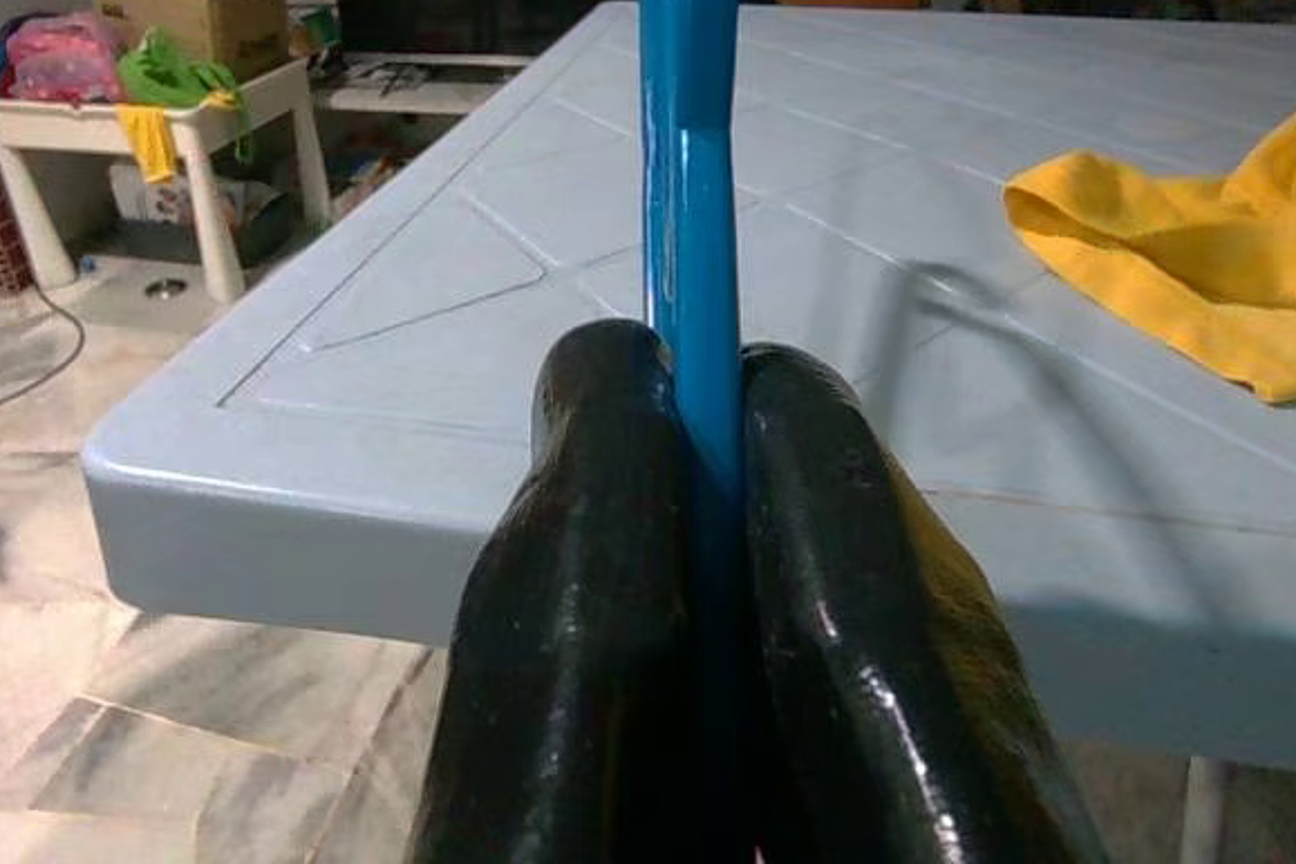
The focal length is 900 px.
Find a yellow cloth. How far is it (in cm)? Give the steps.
Position in the image: (144, 124)
Edges: (137, 106), (167, 178)
Size in pixels = √((167 - 137)² + (178 - 106)²) = 78 px
Real size ≈ 14.1 cm
Depth = focal length · real size / size in pixels = 900 · 14.1 / 78 = 162.7 cm
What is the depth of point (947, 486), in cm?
21.6
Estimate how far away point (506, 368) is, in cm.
25.8
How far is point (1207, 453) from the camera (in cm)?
23.2
